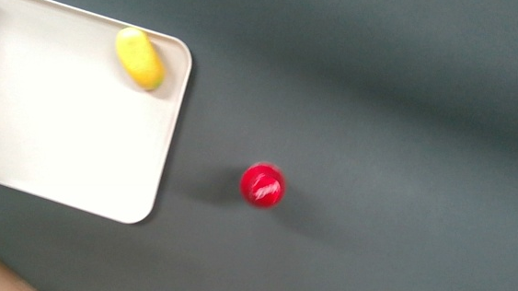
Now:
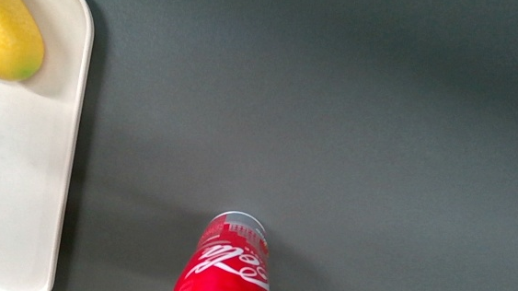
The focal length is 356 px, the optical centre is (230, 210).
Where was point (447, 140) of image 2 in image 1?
[371, 127]
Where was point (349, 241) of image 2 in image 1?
[322, 181]
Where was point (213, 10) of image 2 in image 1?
[252, 59]
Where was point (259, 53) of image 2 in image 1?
[274, 81]
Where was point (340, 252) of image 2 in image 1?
[317, 188]
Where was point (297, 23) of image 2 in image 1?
[294, 67]
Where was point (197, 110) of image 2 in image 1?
[241, 108]
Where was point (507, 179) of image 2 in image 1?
[403, 148]
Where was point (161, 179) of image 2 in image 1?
[220, 145]
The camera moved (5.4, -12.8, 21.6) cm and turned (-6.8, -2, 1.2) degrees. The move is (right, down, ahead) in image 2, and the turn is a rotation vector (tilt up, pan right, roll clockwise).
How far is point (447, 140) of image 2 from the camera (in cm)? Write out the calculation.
In image 1: (371, 127)
Lens distortion: small
With the camera's turn undone = (371, 127) rotated by (6.8, 2, -1.2) degrees = (389, 76)
Disparity in y = 76 - 140 = -64 px
Pixels from centre = 76 - 210 = -134 px
Depth = (focal length · move down - pixels from centre · move ahead) / disparity = (356 · (-12.8) - (-134) · 21.6) / (-64) = (-4556.8 - (-2894.4)) / (-64) = -1662.4 / (-64) = 26.0 cm
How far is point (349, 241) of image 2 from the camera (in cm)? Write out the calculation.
In image 1: (322, 181)
Lens distortion: small
With the camera's turn undone = (322, 181) rotated by (6.8, 2, -1.2) degrees = (336, 135)
Disparity in y = 135 - 241 = -106 px
Pixels from centre = 135 - 210 = -75 px
Depth = (focal length · move down - pixels from centre · move ahead) / disparity = (356 · (-12.8) - (-75) · 21.6) / (-106) = (-4556.8 - (-1620)) / (-106) = -2936.8 / (-106) = 27.7 cm
